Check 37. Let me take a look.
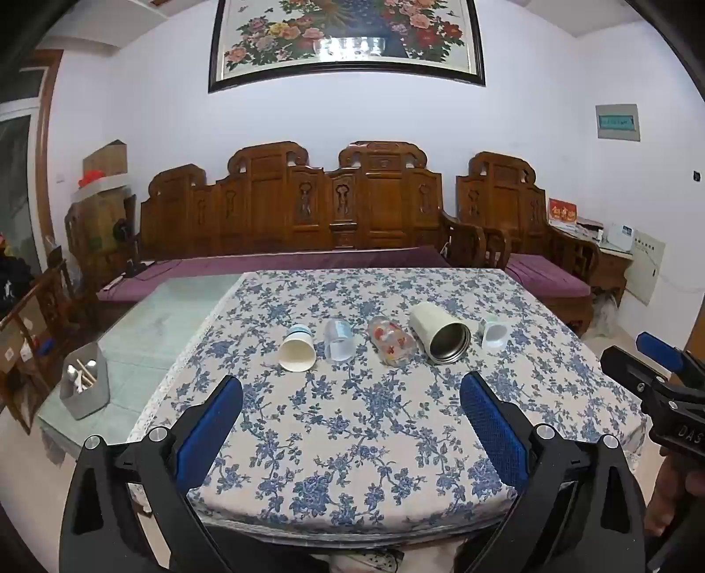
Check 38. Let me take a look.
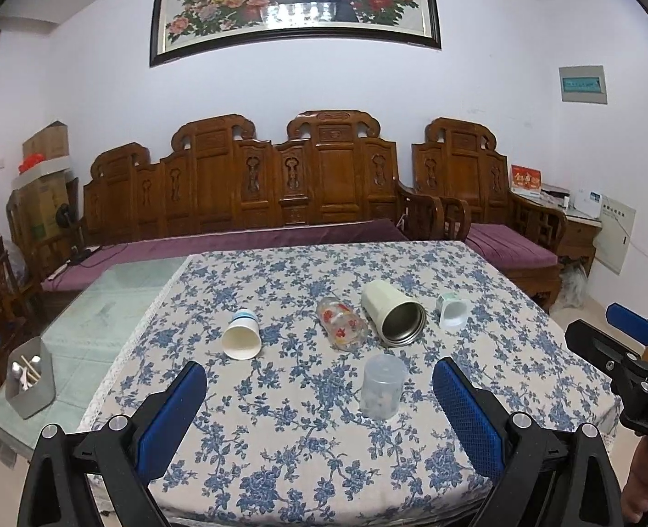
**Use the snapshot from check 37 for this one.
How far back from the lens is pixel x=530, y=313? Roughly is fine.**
0.66 m.

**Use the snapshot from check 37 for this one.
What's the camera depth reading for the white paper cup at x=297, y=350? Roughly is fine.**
0.48 m.

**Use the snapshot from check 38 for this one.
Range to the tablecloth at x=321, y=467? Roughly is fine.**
0.28 m.

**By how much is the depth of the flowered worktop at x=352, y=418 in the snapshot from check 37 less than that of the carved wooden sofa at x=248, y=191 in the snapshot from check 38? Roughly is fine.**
1.13 m.

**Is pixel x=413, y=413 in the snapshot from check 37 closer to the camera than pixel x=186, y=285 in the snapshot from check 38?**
Yes.

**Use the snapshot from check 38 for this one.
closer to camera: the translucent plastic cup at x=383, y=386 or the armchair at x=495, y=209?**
The translucent plastic cup.

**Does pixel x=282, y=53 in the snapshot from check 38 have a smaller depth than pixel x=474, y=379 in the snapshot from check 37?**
No.

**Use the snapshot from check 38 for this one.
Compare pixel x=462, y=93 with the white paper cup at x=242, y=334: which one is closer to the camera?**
The white paper cup at x=242, y=334.

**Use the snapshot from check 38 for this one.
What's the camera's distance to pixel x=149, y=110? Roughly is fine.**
1.35 m.

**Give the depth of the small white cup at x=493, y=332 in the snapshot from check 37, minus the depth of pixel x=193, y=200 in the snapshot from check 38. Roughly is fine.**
-0.99 m.

